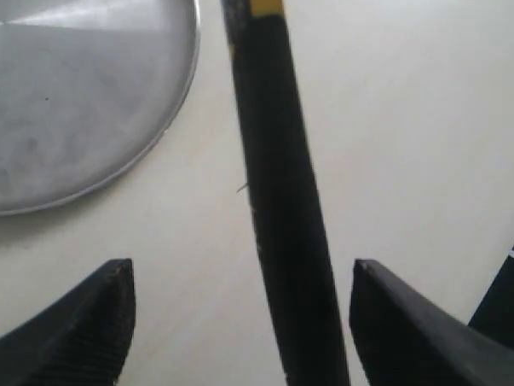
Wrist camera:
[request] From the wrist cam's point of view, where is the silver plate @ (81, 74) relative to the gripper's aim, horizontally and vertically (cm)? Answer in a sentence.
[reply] Lining up the fingers on the silver plate means moving them 11 centimetres left and 4 centimetres up.
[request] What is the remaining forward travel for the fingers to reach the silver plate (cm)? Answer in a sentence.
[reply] The remaining forward travel before the fingers are even with the silver plate is 20 centimetres.
